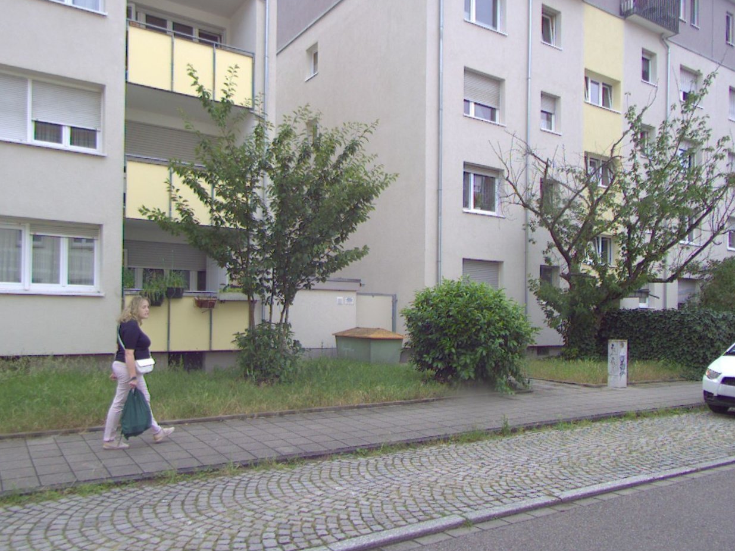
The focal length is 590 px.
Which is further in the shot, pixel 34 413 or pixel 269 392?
pixel 269 392

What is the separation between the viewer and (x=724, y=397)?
10.0 meters

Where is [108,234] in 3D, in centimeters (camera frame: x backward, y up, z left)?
(-1180, 83, 538)

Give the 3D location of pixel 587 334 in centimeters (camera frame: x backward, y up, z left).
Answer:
(-1684, -160, -608)

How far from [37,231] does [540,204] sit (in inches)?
539

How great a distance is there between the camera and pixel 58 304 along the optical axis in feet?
36.6

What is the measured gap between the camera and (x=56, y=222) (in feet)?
37.8

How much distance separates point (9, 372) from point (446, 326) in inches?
292

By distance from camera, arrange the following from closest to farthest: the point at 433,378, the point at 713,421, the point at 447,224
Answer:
the point at 713,421, the point at 433,378, the point at 447,224

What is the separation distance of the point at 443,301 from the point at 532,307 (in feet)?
30.8

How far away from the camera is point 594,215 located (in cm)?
1882

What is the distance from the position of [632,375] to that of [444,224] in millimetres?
6380

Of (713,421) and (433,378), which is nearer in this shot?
(713,421)

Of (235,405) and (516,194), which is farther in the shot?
(516,194)

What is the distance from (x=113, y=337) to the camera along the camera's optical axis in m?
5.93

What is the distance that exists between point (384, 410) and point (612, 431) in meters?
3.09

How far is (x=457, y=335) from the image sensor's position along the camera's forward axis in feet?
35.5

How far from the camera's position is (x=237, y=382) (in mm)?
9273

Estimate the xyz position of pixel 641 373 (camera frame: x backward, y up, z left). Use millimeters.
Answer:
(-14079, -2212, -6309)

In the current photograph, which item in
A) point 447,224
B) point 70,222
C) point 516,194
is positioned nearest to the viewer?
point 70,222

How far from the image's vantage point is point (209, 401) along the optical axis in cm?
806

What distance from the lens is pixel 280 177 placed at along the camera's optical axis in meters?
9.57

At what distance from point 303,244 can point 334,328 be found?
14.6ft
